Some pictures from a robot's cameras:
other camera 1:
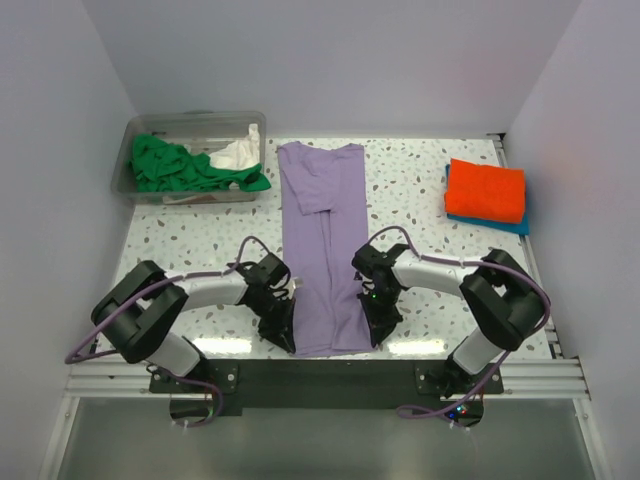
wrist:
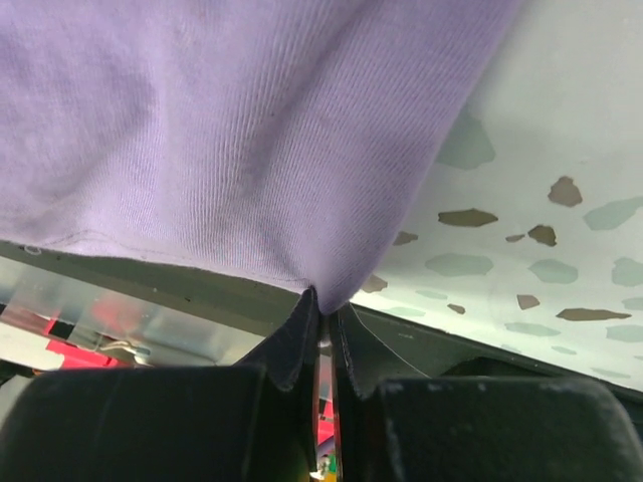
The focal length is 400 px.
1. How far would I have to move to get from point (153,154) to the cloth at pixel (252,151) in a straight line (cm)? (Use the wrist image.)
3.1 cm
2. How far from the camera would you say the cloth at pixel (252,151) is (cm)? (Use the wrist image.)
9.2 cm
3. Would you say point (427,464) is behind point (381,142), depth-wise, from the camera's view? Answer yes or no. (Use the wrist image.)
no
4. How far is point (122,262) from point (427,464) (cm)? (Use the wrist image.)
22.4 cm
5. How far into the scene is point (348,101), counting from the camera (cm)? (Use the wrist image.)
7.5 cm
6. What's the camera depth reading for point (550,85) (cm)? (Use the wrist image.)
6.0 cm
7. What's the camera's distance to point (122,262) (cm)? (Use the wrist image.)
21.7 cm
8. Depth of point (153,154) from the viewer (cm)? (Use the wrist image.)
10.3 cm
